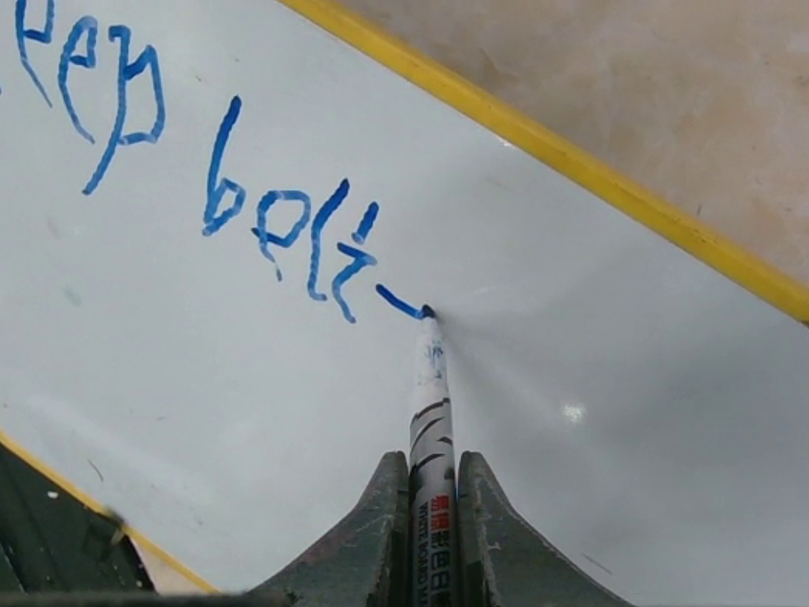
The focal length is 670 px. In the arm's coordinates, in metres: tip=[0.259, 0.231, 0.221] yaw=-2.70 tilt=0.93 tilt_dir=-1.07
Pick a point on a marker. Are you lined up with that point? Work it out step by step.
Marker: pixel (433, 510)
Going straight down, the gripper lands at: (481, 435)
Offset right in the picture ≈ 0.003 m
Offset up in the picture ≈ -0.003 m
Picture right, in the arm's axes = (cos(yaw), sin(yaw)) = (cos(-2.70), sin(-2.70)) = (-0.904, -0.427)
Picture up, in the arm's axes = (-sin(yaw), cos(yaw)) = (0.427, -0.904)
Move = offset right * picture right + offset up * picture up = 0.003 * (-0.904, -0.427) + (-0.003) * (0.427, -0.904) = (-0.004, 0.001) m
New position = tip + move = (0.259, 0.231) + (-0.004, 0.001) = (0.255, 0.232) m
Length of the move = sqrt((-0.004)^2 + 0.001^2) = 0.004 m
Lined up (within 0.02 m)? 0.004 < 0.02, so yes
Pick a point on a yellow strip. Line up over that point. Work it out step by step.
Yellow strip: pixel (384, 48)
Going straight down, the gripper lands at: (481, 435)
Offset right in the picture ≈ -0.015 m
Offset up in the picture ≈ 0.100 m
Picture right, in the arm's axes = (cos(yaw), sin(yaw)) = (cos(-2.70), sin(-2.70)) = (-0.904, -0.427)
Picture up, in the arm's axes = (-sin(yaw), cos(yaw)) = (0.427, -0.904)
Move = offset right * picture right + offset up * picture up = -0.015 * (-0.904, -0.427) + 0.100 * (0.427, -0.904) = (0.056, -0.084) m
New position = tip + move = (0.259, 0.231) + (0.056, -0.084) = (0.315, 0.147) m
Length of the move = sqrt(0.056^2 + (-0.084)^2) = 0.101 m
Lined up to begin with (within 0.02 m)? 0.101 >= 0.02, so no
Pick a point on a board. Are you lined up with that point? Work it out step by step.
Board: pixel (234, 183)
Going straight down, the gripper lands at: (481, 435)
Offset right in the picture ≈ -0.066 m
Offset up in the picture ≈ 0.080 m
Picture right, in the arm's axes = (cos(yaw), sin(yaw)) = (cos(-2.70), sin(-2.70)) = (-0.904, -0.427)
Picture up, in the arm's axes = (-sin(yaw), cos(yaw)) = (0.427, -0.904)
Move = offset right * picture right + offset up * picture up = -0.066 * (-0.904, -0.427) + 0.080 * (0.427, -0.904) = (0.094, -0.044) m
New position = tip + move = (0.259, 0.231) + (0.094, -0.044) = (0.353, 0.187) m
Length of the move = sqrt(0.094^2 + (-0.044)^2) = 0.104 m
Lined up (within 0.02 m)? 0.104 >= 0.02, so no
